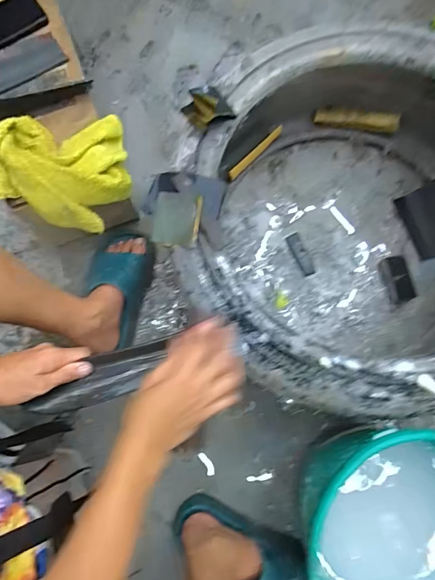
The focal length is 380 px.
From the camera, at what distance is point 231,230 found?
0.761m

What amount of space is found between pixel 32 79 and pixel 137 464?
0.628 metres

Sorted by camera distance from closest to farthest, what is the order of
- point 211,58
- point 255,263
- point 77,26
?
1. point 255,263
2. point 211,58
3. point 77,26

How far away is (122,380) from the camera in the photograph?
17.92 inches

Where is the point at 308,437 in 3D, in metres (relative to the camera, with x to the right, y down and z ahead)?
(0.157, 0.256, 0.655)

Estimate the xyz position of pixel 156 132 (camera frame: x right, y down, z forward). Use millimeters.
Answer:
(-128, -329, 790)

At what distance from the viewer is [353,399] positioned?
466mm

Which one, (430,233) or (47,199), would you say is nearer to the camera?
(47,199)

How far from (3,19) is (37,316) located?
0.545 m

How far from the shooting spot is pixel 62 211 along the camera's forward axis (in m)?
0.567

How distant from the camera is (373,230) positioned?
742 millimetres

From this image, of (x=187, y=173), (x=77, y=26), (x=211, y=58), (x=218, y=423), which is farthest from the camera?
(x=77, y=26)

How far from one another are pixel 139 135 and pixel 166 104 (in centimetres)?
9.1

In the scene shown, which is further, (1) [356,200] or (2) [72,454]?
(1) [356,200]

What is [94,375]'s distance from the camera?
0.450 m

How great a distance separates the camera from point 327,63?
56.6cm

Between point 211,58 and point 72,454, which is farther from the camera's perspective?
point 211,58

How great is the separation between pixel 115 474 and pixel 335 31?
658mm

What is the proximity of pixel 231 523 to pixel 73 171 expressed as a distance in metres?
0.599

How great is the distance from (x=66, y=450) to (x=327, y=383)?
1.605 feet

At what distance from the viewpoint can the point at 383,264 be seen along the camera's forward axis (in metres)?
0.715

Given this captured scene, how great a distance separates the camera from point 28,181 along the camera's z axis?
1.788ft

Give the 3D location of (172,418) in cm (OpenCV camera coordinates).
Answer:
(-4.7, 13.4, 39.4)
